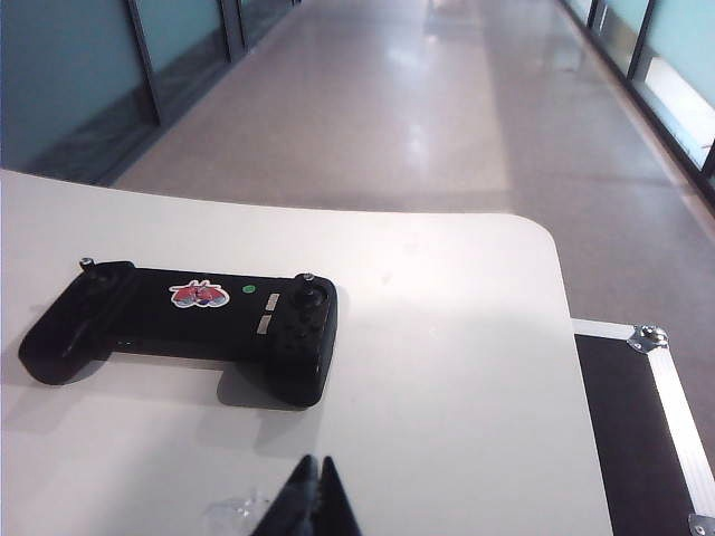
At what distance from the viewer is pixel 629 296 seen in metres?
1.522

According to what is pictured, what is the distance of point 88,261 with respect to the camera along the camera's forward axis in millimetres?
406

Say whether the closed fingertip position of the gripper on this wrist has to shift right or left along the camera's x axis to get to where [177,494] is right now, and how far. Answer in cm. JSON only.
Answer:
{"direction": "left", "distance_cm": 10.7}

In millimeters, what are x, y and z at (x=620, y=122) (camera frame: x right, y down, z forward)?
(1265, -712, 2519)

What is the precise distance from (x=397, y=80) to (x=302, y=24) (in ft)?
4.761

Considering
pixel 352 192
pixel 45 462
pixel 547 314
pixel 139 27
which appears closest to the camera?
pixel 45 462

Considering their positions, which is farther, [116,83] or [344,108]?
[344,108]

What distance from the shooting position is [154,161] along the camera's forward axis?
2.206 metres

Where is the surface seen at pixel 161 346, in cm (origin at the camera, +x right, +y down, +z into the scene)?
(-15.3, 6.1, 38.5)

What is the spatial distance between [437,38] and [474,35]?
0.931 feet

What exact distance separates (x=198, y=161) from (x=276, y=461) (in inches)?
81.81

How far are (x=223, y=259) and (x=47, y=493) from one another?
0.801 ft

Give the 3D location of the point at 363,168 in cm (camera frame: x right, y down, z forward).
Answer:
(-0.2, -42.0, 216.5)

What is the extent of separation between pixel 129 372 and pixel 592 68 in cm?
344.7

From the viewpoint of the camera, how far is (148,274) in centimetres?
43.9

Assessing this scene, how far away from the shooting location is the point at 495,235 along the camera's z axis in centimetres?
53.3

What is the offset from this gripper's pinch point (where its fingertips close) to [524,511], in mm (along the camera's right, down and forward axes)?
(106, 112, 214)

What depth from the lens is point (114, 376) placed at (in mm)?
390

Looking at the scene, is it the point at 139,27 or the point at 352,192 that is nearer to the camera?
the point at 352,192

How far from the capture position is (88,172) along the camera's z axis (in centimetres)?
195.2

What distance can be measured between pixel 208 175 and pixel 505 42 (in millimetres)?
2491

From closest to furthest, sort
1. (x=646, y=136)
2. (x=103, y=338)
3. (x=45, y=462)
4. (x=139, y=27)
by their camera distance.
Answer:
(x=45, y=462) < (x=103, y=338) < (x=139, y=27) < (x=646, y=136)

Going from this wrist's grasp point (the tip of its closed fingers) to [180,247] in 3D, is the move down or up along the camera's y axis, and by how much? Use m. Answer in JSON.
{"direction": "up", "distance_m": 0.057}

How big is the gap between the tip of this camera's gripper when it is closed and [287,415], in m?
0.279

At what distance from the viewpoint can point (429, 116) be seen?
2587mm

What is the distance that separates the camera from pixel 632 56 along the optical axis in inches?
111.18
